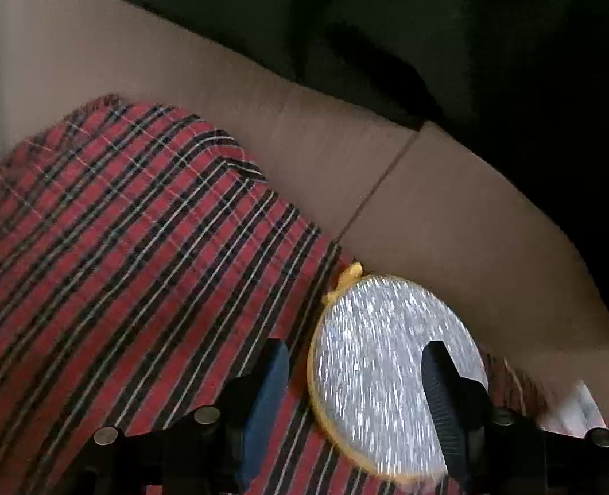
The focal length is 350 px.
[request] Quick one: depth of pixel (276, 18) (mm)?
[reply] 109
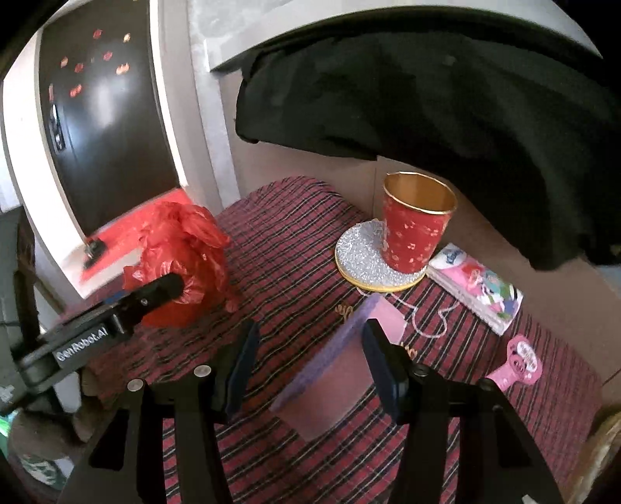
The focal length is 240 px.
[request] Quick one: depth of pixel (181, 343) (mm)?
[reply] 198
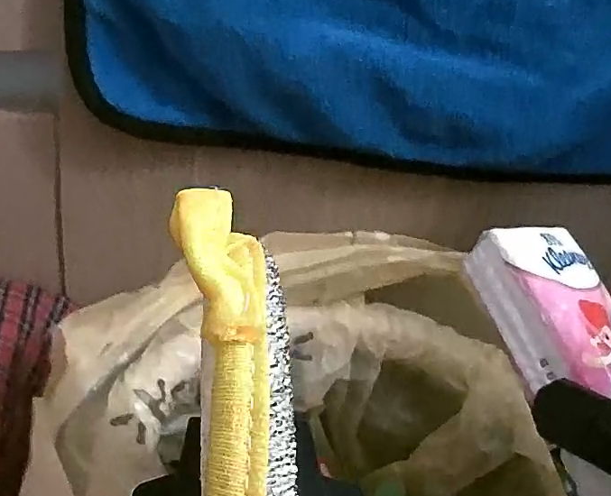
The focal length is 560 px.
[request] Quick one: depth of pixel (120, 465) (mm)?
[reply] 144
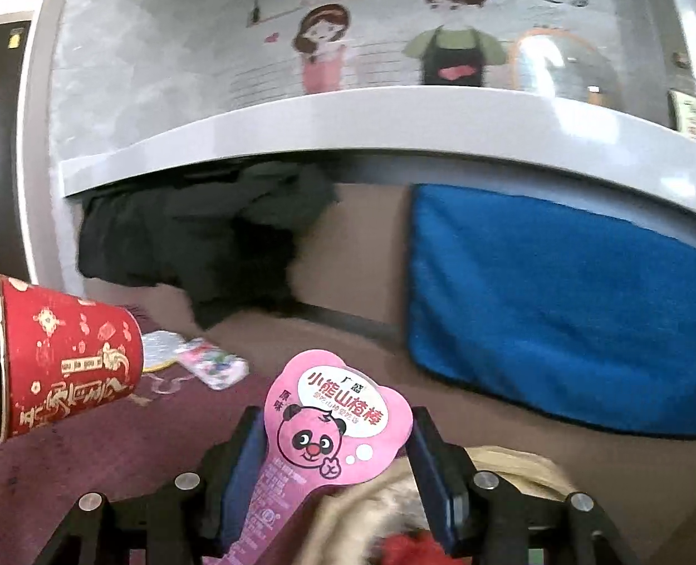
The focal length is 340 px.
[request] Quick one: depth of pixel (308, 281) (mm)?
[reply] 352
